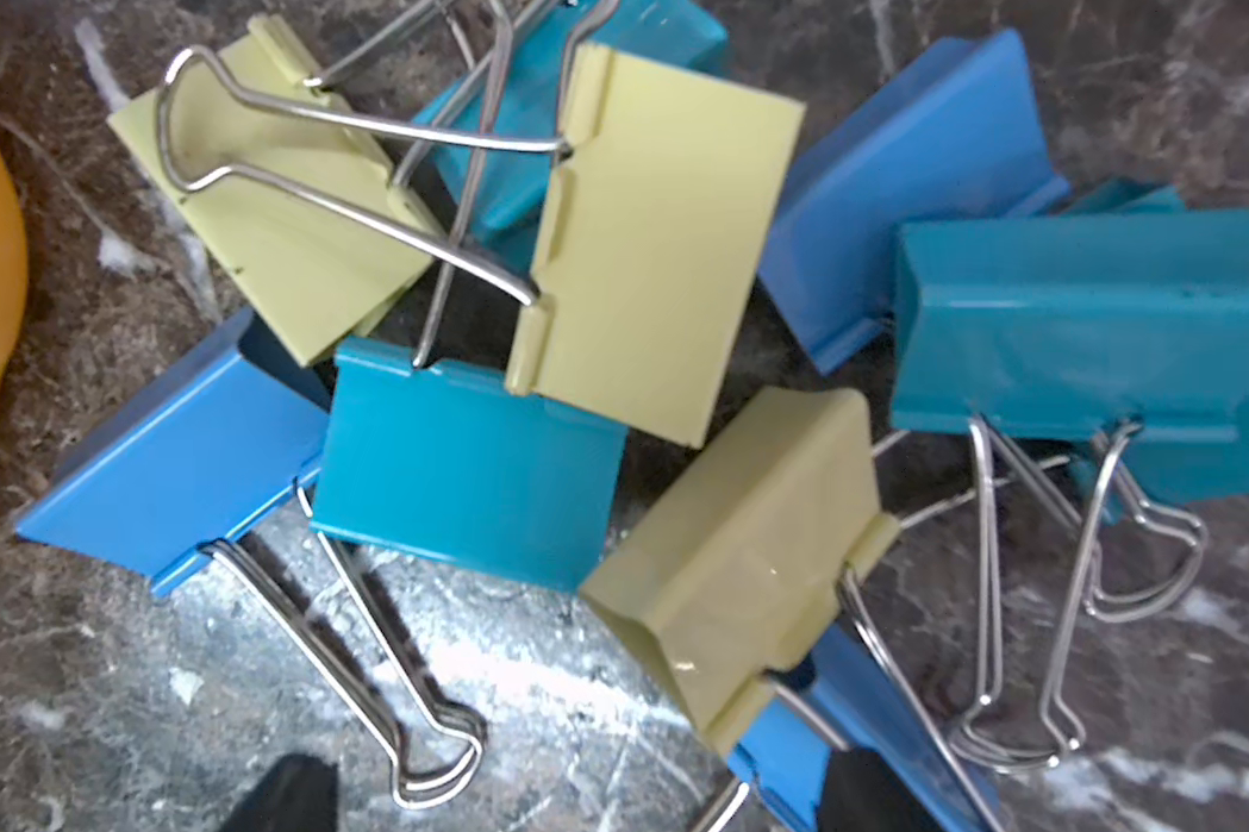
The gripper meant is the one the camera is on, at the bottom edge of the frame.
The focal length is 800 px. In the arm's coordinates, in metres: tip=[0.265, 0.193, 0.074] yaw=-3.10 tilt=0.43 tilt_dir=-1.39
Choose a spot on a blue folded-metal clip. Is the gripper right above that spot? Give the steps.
Blue folded-metal clip: pixel (468, 474)
Spot straight below the gripper: (592, 601)
Error right in the picture ≈ -0.020 m
Error up in the picture ≈ 0.029 m
Picture right, in the arm's axes = (cos(yaw), sin(yaw)) = (cos(-3.10), sin(-3.10)) = (-0.999, -0.042)
Picture up, in the arm's axes = (-sin(yaw), cos(yaw)) = (0.042, -0.999)
Move = error right * picture right + error up * picture up = -0.020 * (-0.999, -0.042) + 0.029 * (0.042, -0.999) = (0.021, -0.028) m
New position = tip + move = (0.265, 0.193) + (0.021, -0.028) = (0.286, 0.165) m
Length of the move = sqrt(0.021^2 + (-0.028)^2) = 0.035 m
Lined up (within 0.02 m)? 0.035 >= 0.02, so no
